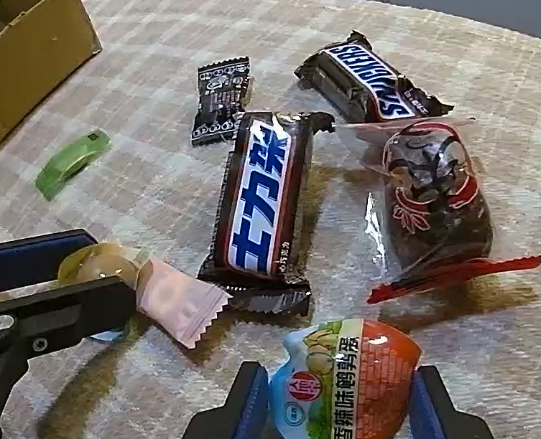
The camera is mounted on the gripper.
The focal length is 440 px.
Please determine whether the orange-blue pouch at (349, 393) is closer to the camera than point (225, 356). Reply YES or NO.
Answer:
YES
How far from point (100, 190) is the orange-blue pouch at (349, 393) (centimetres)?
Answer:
roughly 15 centimetres
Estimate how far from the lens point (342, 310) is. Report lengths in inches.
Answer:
roughly 5 inches
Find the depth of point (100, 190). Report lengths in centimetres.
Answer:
roughly 20 centimetres
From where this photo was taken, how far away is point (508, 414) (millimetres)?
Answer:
roughly 106 millimetres
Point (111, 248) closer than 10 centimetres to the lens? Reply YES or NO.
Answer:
NO
